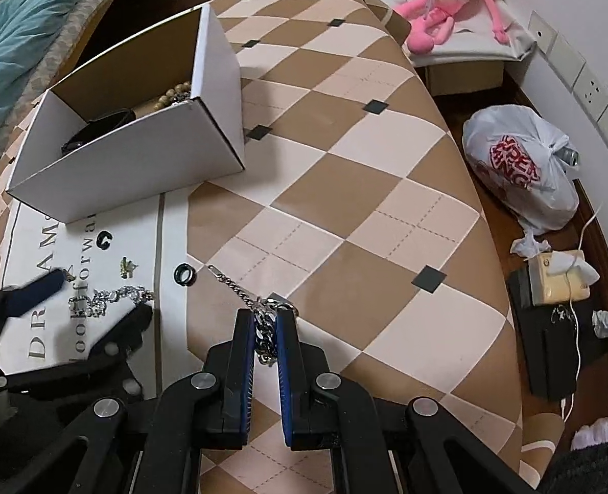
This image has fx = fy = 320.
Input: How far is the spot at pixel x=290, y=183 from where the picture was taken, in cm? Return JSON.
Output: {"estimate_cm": 18.9}
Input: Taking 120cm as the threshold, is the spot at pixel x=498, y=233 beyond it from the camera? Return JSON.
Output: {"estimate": false}
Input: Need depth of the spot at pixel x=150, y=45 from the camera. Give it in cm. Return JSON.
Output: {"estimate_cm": 19.5}
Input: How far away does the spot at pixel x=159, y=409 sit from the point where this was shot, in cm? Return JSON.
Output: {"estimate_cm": 6.0}
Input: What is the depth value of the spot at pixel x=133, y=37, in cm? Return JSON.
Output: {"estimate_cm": 18.3}
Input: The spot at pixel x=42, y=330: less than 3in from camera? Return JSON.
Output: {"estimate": false}
